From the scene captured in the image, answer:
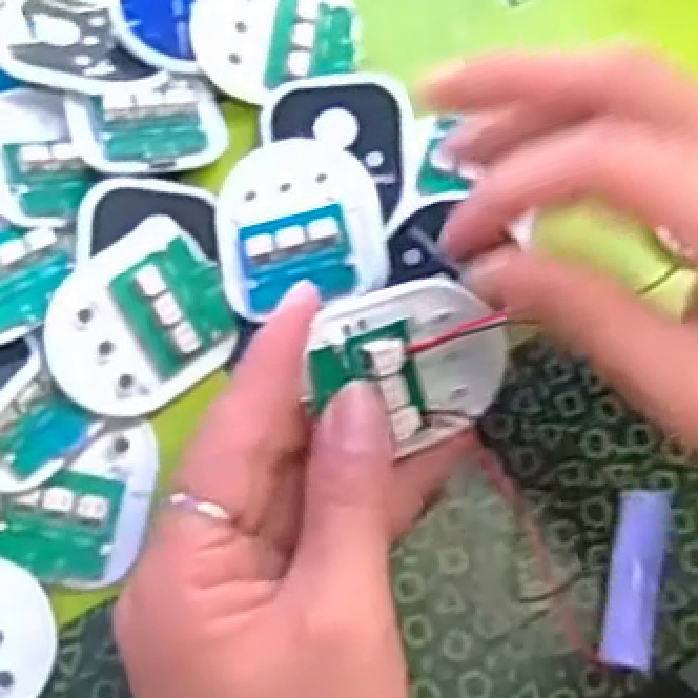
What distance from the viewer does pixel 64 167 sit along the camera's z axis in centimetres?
38.8

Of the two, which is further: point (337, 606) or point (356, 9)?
point (356, 9)

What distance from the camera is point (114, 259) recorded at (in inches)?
14.95

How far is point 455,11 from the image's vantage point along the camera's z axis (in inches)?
17.16

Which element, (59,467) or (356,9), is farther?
(356,9)

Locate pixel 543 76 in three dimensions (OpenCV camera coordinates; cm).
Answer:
(4.9, -6.9, 30.7)

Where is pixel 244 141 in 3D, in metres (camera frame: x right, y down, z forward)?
(-0.035, -0.069, 0.408)

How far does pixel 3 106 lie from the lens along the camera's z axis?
0.400m

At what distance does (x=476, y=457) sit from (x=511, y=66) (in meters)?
0.132

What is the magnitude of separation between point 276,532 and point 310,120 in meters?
0.138

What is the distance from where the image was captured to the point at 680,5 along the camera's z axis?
0.435 meters

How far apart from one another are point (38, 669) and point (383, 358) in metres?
0.137

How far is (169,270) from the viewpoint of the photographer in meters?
0.381

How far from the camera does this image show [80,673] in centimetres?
37.2

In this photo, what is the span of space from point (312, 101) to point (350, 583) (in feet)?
0.559

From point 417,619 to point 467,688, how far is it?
0.92 inches

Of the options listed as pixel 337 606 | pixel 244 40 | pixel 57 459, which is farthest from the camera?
pixel 244 40

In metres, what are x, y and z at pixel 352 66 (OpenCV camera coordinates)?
(0.001, -0.098, 0.421)

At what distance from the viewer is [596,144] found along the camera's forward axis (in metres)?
0.289

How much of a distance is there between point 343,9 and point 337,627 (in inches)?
8.61

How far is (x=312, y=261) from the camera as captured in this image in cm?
38.0

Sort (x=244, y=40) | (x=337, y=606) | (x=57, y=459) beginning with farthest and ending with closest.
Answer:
(x=244, y=40) > (x=57, y=459) > (x=337, y=606)

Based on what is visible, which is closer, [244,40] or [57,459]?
[57,459]
